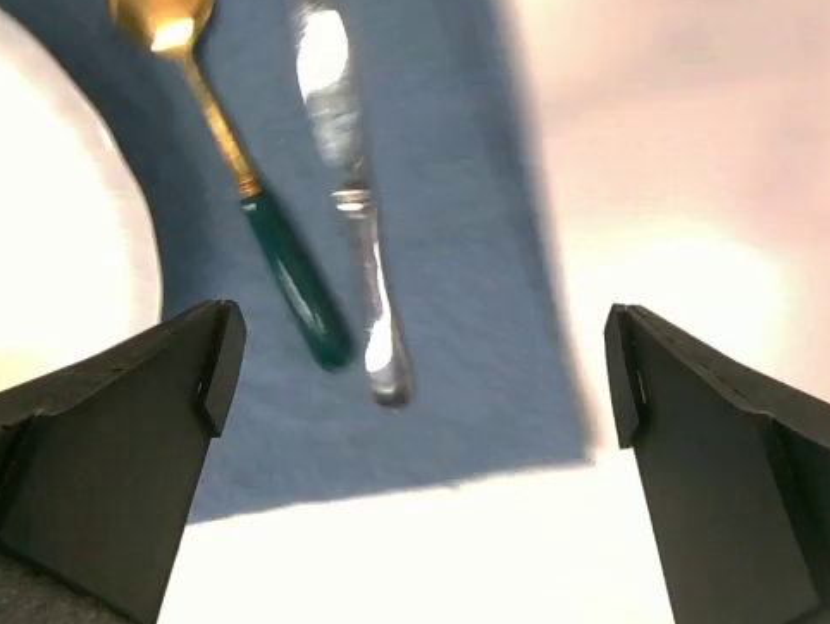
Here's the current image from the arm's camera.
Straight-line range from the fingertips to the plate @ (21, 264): 8.5 inches.
